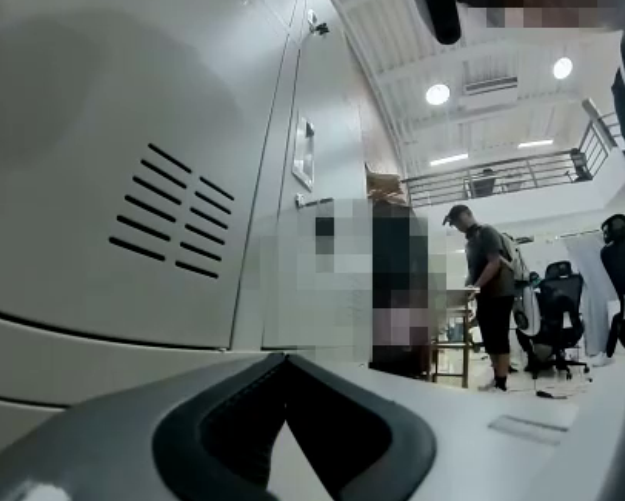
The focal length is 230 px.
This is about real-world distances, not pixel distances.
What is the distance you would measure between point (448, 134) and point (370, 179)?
14.752 feet

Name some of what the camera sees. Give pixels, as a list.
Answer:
- vented cabinet door (54, 162)

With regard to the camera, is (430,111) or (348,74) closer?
(348,74)

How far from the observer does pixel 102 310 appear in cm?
7.2

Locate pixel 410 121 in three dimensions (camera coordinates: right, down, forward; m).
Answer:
(2.115, -2.696, 4.413)

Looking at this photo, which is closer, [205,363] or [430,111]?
[205,363]

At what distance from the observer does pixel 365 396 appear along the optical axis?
7.1 cm

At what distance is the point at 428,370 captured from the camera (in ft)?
5.448

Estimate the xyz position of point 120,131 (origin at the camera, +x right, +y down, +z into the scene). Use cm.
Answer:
(-9.1, -5.8, 8.2)

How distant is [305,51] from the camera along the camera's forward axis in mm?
317

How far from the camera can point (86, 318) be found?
2.60 inches

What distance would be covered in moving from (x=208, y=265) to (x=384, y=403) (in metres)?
0.110

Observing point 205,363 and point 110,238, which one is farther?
point 205,363

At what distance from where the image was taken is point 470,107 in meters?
3.856

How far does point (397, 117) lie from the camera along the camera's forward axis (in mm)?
4423

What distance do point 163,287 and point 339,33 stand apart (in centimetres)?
99.4

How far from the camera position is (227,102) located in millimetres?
149

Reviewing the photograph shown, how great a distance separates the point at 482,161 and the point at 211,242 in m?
5.824
